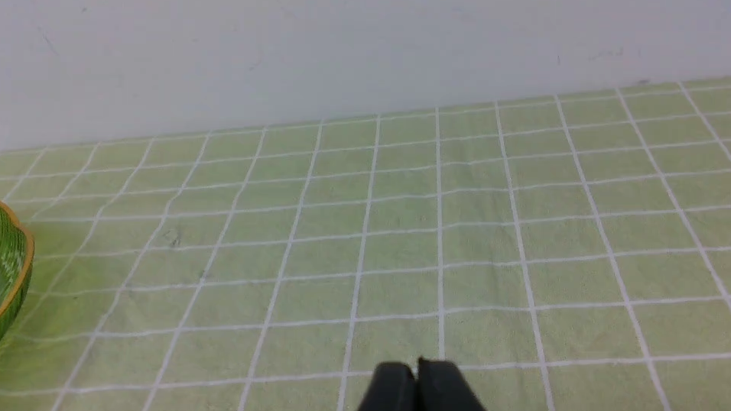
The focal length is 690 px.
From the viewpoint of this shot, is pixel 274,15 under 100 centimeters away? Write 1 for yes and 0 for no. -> 1
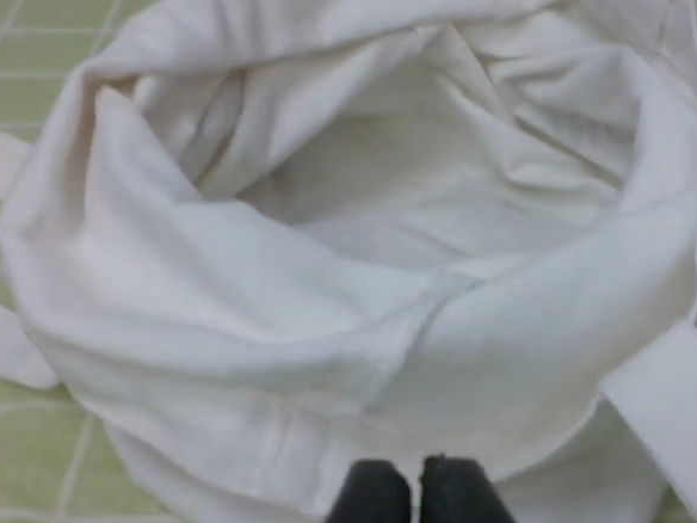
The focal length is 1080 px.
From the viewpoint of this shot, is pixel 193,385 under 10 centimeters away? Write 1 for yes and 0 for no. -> 0
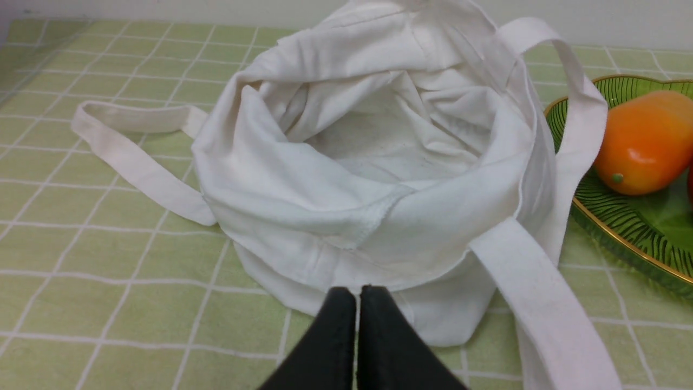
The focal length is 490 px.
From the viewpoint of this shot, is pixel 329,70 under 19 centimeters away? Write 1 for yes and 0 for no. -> 0
